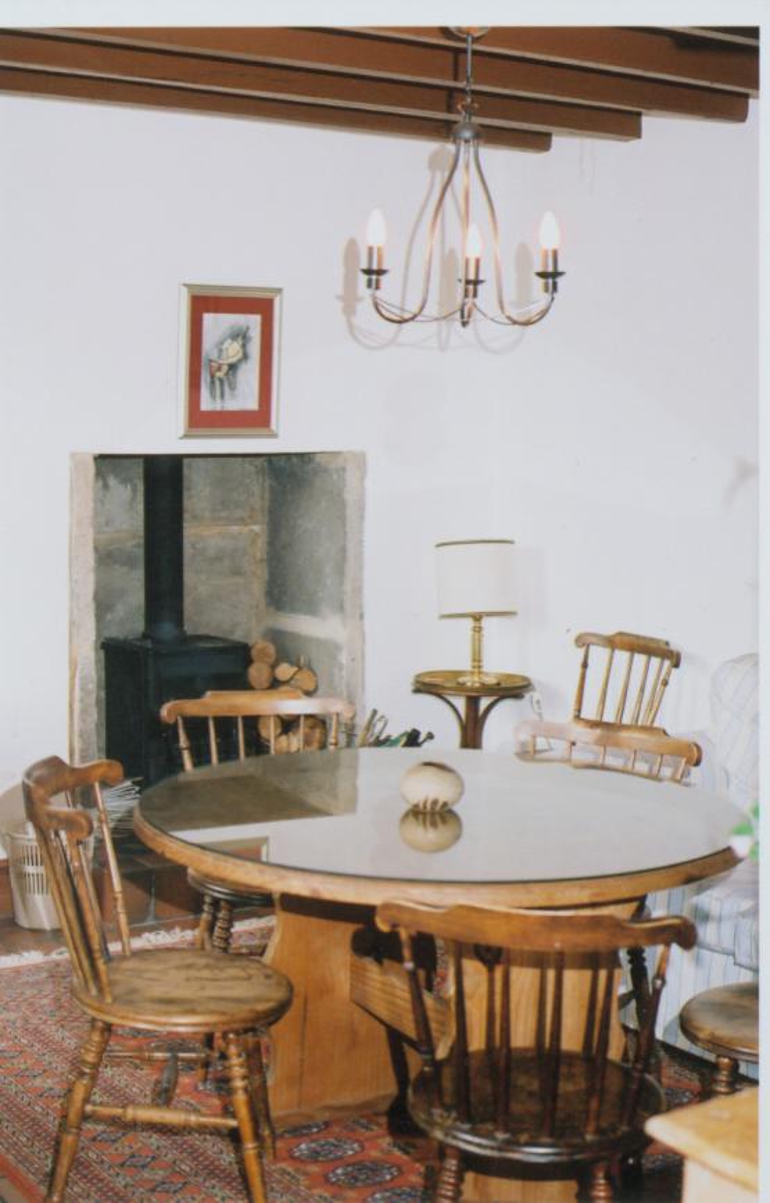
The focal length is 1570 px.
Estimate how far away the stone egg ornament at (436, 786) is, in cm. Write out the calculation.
Opposite edges: (401, 786), (464, 786)
Real span ≈ 14.0 cm
Span in the image = 464 - 401 = 63 px
Distance = focal length × real span / span in the image = 1570 × 14.0 / 63 = 348.9 cm
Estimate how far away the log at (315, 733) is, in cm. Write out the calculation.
Opposite edges: (315, 716), (315, 750)
Real span ≈ 14.1 cm
Span in the image = 750 - 716 = 34 px
Distance = focal length × real span / span in the image = 1570 × 14.1 / 34 = 651.1 cm
